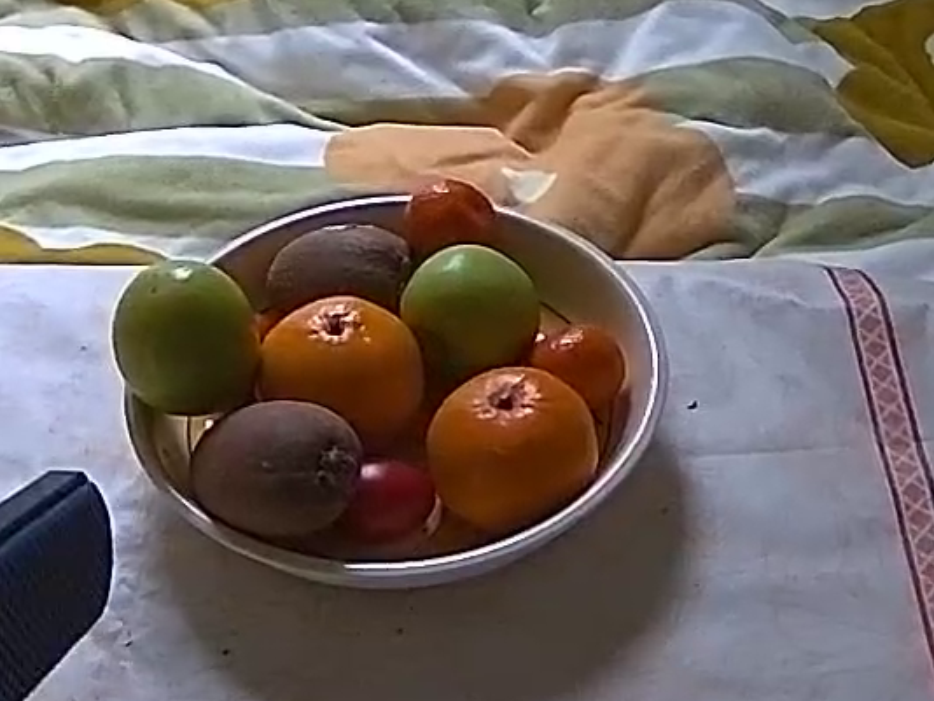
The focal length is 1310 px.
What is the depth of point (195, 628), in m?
0.42
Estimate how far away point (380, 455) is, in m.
0.45
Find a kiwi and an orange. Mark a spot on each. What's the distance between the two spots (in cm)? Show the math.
Kiwi: at (278, 471), depth ≈ 40.5 cm
Orange: at (511, 446), depth ≈ 42.4 cm
Gap across the image ≈ 7.4 cm
Depth gap = 42.4 − 40.5 = 1.9 cm
Straight-line distance = √(gap across the image² + depth gap²) = √(7.4² + 1.9²) = 7.6 cm
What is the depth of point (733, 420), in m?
0.49
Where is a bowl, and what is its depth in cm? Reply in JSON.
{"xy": [579, 280], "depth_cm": 52.3}
